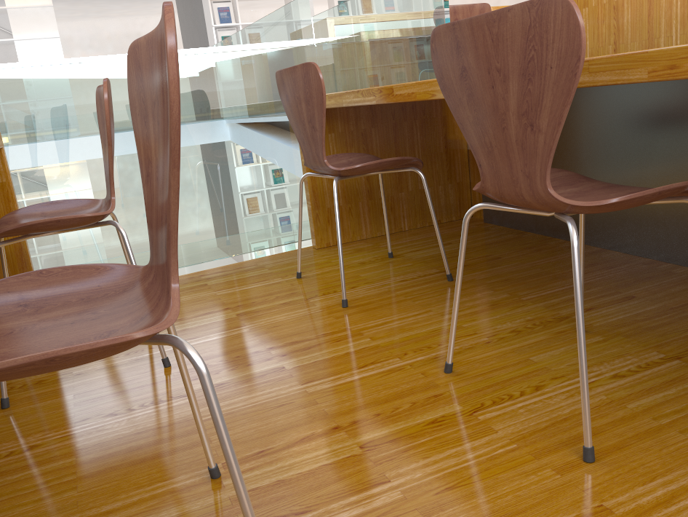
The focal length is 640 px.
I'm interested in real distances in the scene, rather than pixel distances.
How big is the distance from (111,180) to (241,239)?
3.31 feet

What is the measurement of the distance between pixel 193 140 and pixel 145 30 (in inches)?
400

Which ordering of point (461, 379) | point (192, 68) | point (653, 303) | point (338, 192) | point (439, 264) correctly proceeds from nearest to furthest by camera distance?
point (461, 379) → point (653, 303) → point (439, 264) → point (192, 68) → point (338, 192)

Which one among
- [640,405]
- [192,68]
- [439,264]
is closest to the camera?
[640,405]

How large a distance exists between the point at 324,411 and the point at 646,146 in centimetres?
131

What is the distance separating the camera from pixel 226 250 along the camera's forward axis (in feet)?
8.30

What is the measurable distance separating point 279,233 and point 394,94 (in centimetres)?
100

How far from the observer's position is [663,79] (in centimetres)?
98

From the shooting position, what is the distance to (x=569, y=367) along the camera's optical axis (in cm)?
133

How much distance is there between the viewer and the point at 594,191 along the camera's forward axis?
1.20 metres

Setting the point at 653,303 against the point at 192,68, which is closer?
the point at 653,303

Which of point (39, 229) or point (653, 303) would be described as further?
point (653, 303)

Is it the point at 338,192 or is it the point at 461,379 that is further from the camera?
the point at 338,192

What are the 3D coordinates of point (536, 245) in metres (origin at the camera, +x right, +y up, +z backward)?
(0.69, 0.05, -2.31)

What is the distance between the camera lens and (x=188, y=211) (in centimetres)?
243

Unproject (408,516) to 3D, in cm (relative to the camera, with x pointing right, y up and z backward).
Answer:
(9, -37, -92)

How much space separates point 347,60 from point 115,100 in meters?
0.93

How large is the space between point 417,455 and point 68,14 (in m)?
11.1

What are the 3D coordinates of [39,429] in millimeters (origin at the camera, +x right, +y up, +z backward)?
(-629, -352, -1337)

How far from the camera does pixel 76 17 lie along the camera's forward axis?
10578 millimetres

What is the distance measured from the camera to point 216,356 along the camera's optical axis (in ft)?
5.31

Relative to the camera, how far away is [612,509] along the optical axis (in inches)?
34.9

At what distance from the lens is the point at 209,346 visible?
5.56ft
